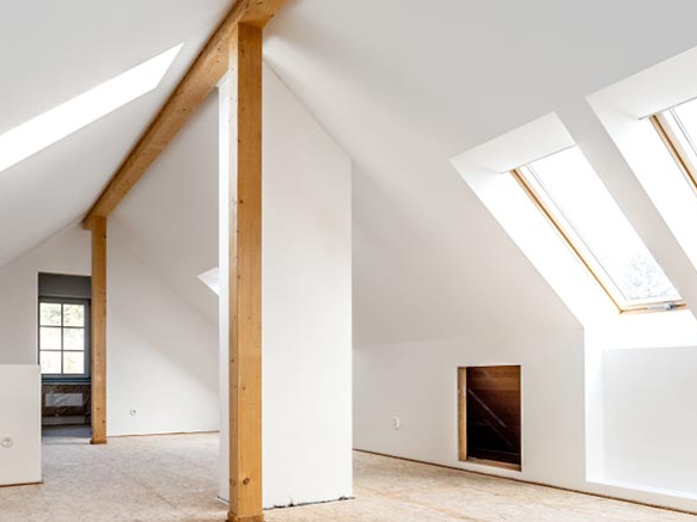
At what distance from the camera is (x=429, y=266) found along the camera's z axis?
18.8 feet

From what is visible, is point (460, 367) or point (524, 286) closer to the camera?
point (524, 286)

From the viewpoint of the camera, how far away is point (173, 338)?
33.7 ft

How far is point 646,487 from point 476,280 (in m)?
1.83

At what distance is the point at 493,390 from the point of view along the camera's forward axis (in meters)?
6.24

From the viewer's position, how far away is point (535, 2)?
3316 mm

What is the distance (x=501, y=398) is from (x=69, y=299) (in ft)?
22.3

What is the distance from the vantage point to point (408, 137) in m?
4.72

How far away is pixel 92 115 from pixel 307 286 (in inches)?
72.1

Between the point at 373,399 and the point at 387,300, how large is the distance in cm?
142

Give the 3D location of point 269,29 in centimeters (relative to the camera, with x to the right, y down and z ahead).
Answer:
(-50, -147, 463)

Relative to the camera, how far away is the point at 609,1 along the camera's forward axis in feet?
10.1

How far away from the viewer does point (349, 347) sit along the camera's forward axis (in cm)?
503

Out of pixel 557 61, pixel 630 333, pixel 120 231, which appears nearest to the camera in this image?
pixel 557 61

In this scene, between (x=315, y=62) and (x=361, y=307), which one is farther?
(x=361, y=307)

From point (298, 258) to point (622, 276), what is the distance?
2254mm

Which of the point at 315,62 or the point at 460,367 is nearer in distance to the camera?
the point at 315,62

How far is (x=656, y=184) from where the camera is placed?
3876 mm

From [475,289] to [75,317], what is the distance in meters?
7.00

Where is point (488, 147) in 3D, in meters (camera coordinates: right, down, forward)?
(0.84, -0.68, 4.35)

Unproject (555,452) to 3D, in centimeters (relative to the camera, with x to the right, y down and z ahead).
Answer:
(152, 141, 526)

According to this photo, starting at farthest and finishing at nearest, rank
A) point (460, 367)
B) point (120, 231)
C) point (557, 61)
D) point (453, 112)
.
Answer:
1. point (120, 231)
2. point (460, 367)
3. point (453, 112)
4. point (557, 61)

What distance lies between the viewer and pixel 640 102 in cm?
358
